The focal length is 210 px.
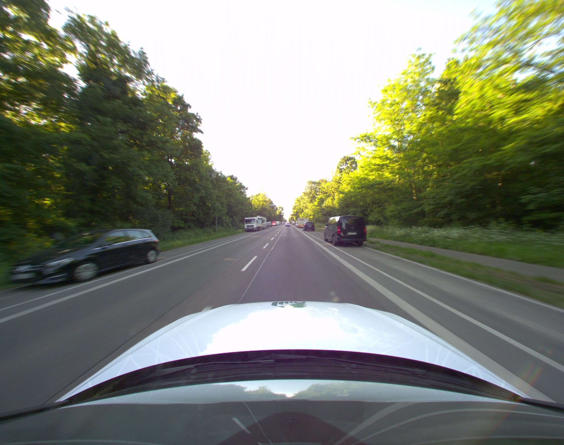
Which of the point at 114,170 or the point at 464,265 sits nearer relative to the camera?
the point at 464,265

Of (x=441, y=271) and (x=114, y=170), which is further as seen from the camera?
(x=114, y=170)

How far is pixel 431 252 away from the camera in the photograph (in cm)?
950

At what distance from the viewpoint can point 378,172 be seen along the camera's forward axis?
24.1 metres

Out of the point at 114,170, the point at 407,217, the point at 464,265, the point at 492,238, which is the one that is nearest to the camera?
the point at 464,265

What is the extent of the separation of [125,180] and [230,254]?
34.3 feet

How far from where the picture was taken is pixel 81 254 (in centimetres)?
632

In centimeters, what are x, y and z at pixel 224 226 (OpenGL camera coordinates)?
(-1285, -115, -4411)

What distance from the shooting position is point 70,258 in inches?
239

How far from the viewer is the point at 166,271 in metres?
7.24

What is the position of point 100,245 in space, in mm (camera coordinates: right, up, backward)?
(-6082, -800, -6927)

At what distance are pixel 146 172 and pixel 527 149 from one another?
66.9 feet

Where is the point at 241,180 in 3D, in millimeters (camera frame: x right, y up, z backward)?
(-15899, 14510, -75501)

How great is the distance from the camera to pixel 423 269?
21.7 ft

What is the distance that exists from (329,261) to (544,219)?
37.9ft

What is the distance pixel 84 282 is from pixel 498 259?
14308 mm

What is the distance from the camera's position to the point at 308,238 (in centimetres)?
1999

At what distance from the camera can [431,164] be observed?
61.9 ft

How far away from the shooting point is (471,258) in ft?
28.7

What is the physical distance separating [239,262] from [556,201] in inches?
583

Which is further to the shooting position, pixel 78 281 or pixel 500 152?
pixel 500 152

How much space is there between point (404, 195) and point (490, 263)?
12602 millimetres

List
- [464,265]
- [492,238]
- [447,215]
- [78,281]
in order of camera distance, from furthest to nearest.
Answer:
[447,215]
[492,238]
[464,265]
[78,281]
